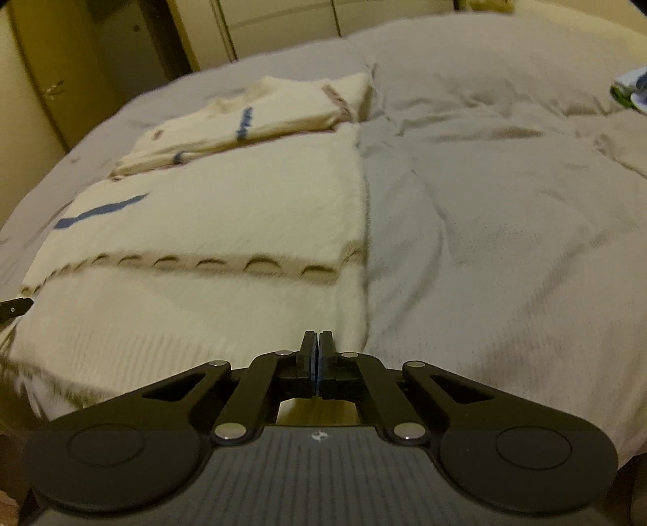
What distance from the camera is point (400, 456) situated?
0.050m

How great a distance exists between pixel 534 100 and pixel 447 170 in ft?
0.764

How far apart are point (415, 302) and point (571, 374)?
9.4 cm

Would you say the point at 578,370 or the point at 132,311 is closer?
the point at 578,370

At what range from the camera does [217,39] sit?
4.610 feet

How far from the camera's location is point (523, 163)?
214 mm

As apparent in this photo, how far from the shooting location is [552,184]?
0.192 meters

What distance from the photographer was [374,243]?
0.185 m

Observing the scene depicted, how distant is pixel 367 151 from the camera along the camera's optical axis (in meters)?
0.260

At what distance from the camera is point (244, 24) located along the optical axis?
4.401 feet

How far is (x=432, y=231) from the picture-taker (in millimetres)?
185

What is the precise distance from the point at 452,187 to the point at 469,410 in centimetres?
19.1

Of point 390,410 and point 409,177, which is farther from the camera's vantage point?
point 409,177

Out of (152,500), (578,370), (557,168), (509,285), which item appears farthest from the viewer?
(557,168)

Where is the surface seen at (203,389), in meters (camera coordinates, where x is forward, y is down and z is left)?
(0.073, 0.029, 0.032)

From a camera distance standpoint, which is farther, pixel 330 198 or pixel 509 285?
pixel 330 198

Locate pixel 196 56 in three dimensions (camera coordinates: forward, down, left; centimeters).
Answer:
(148.4, -149.2, 84.7)

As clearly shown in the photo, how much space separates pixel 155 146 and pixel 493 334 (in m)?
0.538

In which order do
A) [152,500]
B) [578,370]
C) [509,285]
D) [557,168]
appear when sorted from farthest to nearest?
[557,168] > [509,285] > [578,370] > [152,500]

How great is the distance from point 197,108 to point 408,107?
0.431 meters

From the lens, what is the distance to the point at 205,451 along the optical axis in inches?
2.02

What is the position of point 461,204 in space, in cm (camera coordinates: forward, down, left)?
(19.6, -5.4, -9.7)

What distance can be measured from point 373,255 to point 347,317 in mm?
45
